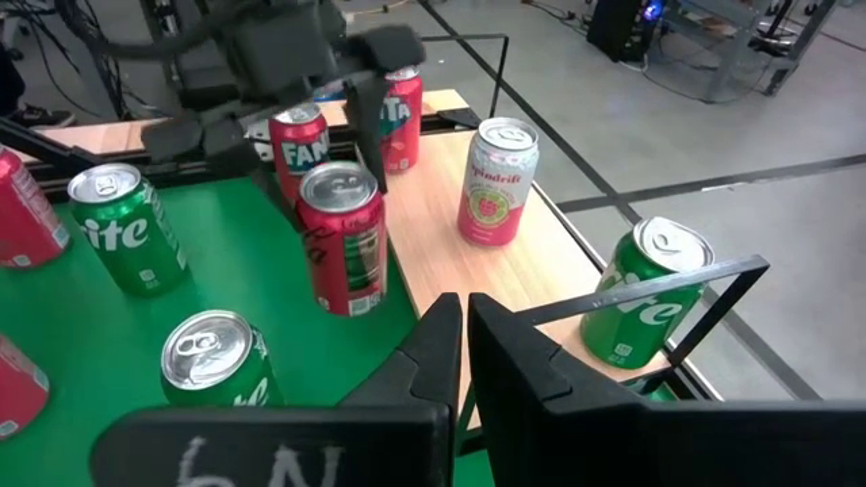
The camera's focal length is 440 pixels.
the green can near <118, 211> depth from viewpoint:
369 millimetres
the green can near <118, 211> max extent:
129 millimetres
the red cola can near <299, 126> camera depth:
475 millimetres
